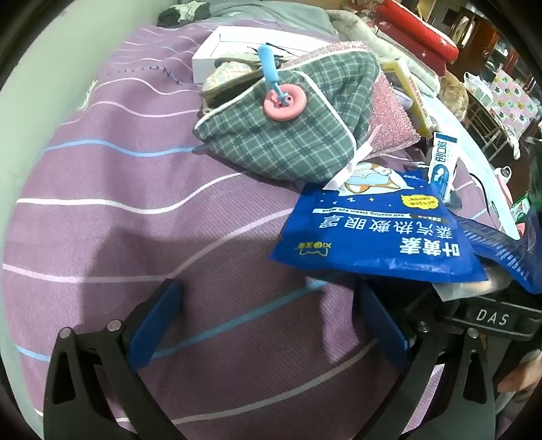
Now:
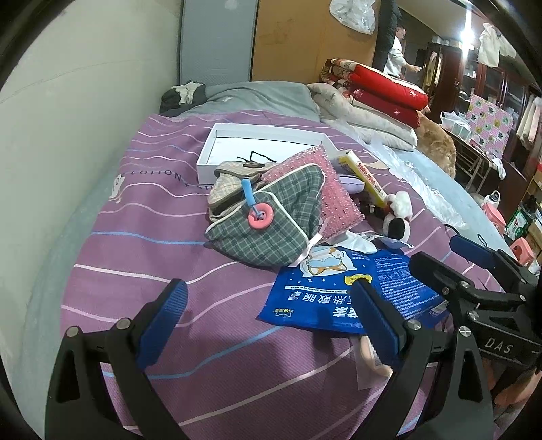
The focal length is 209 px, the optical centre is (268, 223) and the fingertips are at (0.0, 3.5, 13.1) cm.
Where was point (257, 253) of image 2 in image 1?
[275, 158]
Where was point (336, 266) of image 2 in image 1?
[385, 184]
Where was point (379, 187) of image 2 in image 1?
[426, 112]
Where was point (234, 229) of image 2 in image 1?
[239, 120]
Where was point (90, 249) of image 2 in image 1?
[38, 173]
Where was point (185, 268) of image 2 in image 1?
[163, 188]
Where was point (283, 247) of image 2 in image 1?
[320, 151]
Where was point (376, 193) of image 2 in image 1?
[422, 117]
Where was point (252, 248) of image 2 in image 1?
[266, 149]
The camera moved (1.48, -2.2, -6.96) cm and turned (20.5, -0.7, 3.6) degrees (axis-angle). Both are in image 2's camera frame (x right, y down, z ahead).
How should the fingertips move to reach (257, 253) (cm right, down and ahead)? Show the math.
Match in image 1: (275, 158)
Lens distortion: small
Corrected for the turn = (275, 158) rotated by (-20.5, 0.7, -3.6) degrees = (276, 234)
Shift in x = 276 - 257 = 19 px
Pixels from centre = 276 - 268 = 8 px
Depth = (focal length * move right - pixels from centre * move ahead) / shift = (209 * 1.48 - 8 * (-6.96)) / 19 = (309.32 - (-55.68)) / 19 = 365 / 19 = 19.2 cm
Right of the camera = (x - centre x) * depth / focal length = (257 - 268) * 19.2 / 209 = -1.0 cm
Down from the camera = (y - centre y) * depth / focal length = (253 - 223) * 19.2 / 209 = 2.8 cm
From the fingertips = (right, down, depth) - fingertips = (-1.0, 2.8, 19.2) - (0.0, 3.5, 13.1) = (-1.0, -0.7, 6.1) cm
Would the fingertips close on that exact spot? no
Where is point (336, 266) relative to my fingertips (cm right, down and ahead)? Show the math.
Match in image 1: (385, 184)
Lens distortion: too large to triangulate
Estimated depth ≈ 19.5 cm
Right of the camera ≈ 6.7 cm
Down from the camera ≈ 4.3 cm
From the fingertips = (right, down, depth) - fingertips = (6.7, 4.3, 19.5) - (0.0, 3.5, 13.1) = (6.7, 0.8, 6.4) cm
Would the fingertips close on that exact spot? no
